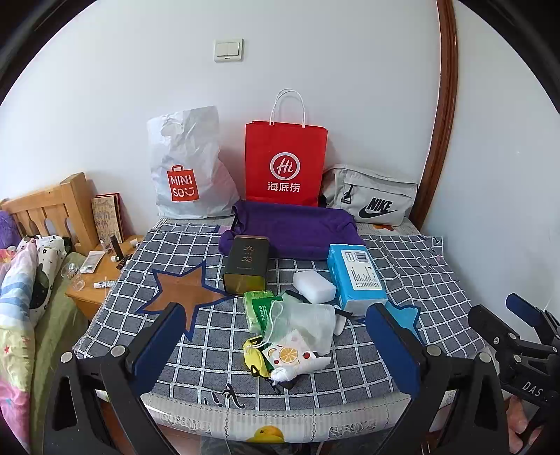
Input: In standard image coordinates, is the x value of the grey Nike bag at x=371, y=200 less than half the image width?
Output: no
Input: Would the horizontal pixel coordinate of the centre be larger than that of the bedside stand at x=102, y=273?
Output: yes
